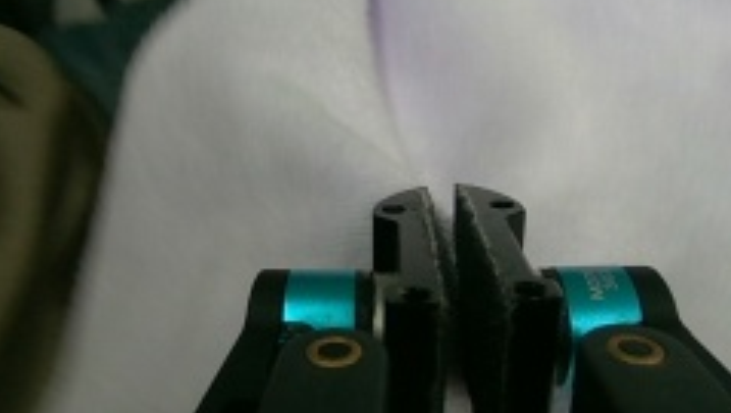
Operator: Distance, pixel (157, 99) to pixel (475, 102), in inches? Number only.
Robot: 3.2
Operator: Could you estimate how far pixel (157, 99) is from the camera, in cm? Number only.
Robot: 17.2
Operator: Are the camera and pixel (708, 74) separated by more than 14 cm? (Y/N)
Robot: Y
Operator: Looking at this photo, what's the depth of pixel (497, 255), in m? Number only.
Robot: 0.087
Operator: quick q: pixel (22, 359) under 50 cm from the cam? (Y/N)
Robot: Y
